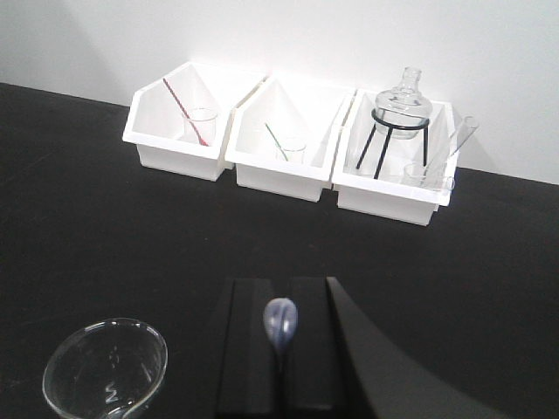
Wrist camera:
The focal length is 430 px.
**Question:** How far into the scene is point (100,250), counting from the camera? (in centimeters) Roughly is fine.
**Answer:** 52cm.

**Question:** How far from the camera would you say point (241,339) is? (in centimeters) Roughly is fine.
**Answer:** 9cm.

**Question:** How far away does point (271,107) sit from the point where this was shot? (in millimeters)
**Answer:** 762mm.

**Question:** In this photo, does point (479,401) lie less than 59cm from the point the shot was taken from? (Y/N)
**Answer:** Y.

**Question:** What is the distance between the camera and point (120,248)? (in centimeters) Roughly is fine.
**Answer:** 53cm.

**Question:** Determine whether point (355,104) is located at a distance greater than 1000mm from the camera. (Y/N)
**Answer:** N.

